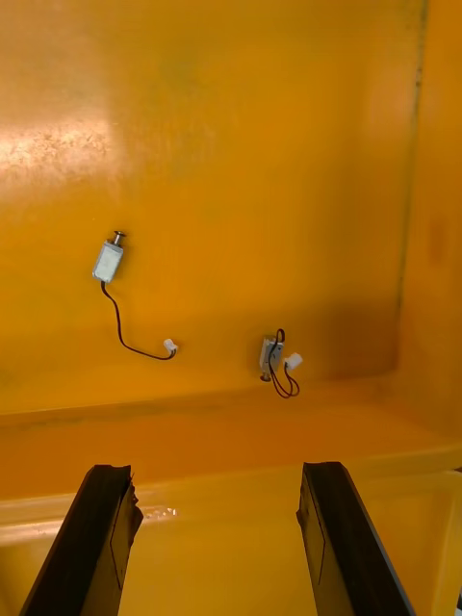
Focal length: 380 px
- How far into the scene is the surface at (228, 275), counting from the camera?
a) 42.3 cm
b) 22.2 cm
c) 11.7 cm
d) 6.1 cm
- b
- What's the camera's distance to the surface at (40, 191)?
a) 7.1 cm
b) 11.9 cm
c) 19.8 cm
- c
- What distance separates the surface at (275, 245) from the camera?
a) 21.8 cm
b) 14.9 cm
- a
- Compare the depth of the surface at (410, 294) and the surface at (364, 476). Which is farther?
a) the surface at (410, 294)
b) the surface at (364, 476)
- a
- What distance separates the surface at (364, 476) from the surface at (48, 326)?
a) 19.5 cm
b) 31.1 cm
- a
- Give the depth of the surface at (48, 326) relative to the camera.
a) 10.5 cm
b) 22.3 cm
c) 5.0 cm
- b
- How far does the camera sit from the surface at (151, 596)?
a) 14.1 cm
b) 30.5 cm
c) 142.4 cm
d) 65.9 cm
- b
